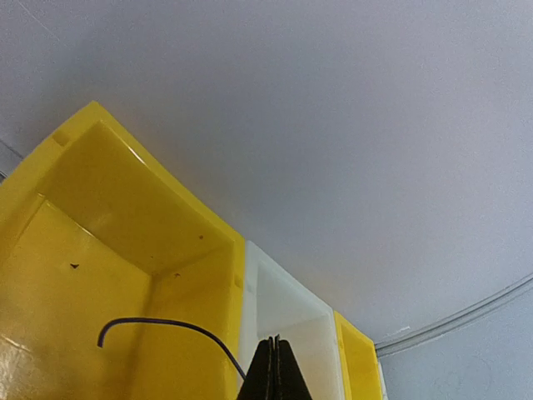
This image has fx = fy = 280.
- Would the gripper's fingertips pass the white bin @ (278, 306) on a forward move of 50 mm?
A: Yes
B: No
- B
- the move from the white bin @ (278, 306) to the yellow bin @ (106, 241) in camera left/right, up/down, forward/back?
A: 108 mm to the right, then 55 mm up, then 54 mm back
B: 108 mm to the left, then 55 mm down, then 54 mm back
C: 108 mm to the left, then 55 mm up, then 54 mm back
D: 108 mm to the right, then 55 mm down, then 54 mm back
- C
